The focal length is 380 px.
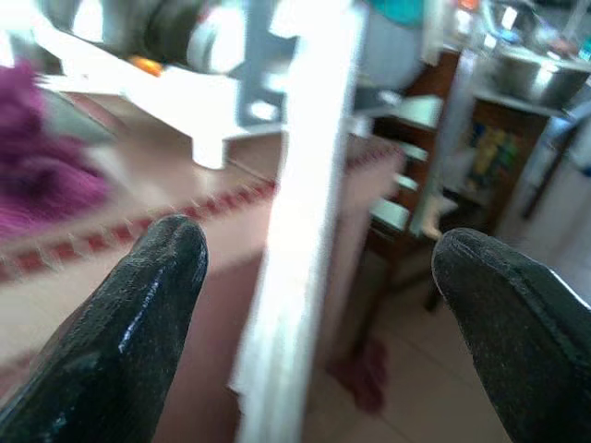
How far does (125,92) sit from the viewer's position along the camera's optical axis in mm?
433

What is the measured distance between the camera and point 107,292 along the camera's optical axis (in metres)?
0.066

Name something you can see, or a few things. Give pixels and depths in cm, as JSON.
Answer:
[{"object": "towel", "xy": [305, 230], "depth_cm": 41.1}]

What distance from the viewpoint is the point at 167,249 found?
78 mm

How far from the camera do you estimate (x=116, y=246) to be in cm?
30.2

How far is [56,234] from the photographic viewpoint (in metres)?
0.295

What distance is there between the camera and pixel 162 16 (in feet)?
1.574

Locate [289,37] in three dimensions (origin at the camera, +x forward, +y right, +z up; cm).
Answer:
(33.8, -0.7, 16.9)

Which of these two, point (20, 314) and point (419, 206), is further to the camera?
point (419, 206)

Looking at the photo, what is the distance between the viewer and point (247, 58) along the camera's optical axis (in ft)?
1.082

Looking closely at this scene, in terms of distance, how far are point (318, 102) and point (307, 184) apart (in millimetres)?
82

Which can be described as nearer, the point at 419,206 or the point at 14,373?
the point at 14,373

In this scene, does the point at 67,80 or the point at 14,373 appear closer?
the point at 14,373

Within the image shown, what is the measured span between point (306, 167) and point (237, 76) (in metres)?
0.106

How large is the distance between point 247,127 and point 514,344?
33.9 cm

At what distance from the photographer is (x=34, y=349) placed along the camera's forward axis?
286 mm

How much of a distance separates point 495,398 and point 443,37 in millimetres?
496

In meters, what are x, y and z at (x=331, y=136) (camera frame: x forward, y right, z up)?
(0.363, 0.033, 0.085)
